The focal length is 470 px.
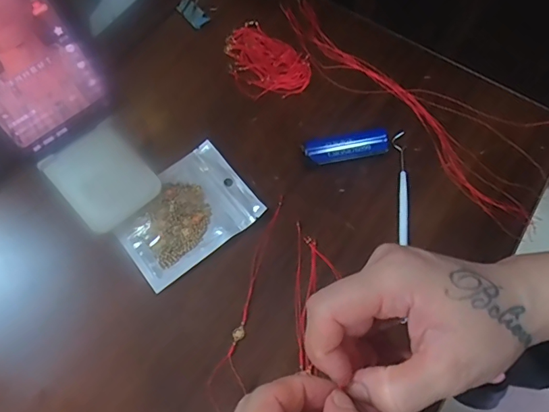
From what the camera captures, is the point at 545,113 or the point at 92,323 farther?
the point at 545,113

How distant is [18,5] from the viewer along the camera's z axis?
29.9 centimetres

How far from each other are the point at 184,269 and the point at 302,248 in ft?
0.308

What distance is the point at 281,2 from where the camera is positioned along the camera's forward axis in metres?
0.470

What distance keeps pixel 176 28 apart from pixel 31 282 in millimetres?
270

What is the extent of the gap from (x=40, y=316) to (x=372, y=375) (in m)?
0.250

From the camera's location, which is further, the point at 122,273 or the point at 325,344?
the point at 122,273

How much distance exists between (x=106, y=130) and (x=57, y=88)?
6.8cm

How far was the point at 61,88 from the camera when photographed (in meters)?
0.329

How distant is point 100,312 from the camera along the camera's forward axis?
0.352 m

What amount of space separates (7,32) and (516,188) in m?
0.395

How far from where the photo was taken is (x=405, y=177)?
1.308ft

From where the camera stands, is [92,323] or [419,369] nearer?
[419,369]

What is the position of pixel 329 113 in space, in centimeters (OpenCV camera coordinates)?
(5.0, -8.4, 42.9)

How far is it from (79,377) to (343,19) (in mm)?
395

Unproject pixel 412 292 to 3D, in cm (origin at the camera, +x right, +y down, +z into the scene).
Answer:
(6.5, 4.1, 22.3)

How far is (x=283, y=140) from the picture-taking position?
0.411 meters

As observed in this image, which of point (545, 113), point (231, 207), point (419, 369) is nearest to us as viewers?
point (419, 369)

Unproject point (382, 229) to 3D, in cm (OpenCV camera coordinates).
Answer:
(8.8, 1.9, 38.6)

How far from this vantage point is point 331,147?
398mm

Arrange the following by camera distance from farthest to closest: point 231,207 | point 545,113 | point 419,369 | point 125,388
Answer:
point 545,113 → point 231,207 → point 125,388 → point 419,369

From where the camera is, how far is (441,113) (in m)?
0.426

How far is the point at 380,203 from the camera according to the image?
39.4cm
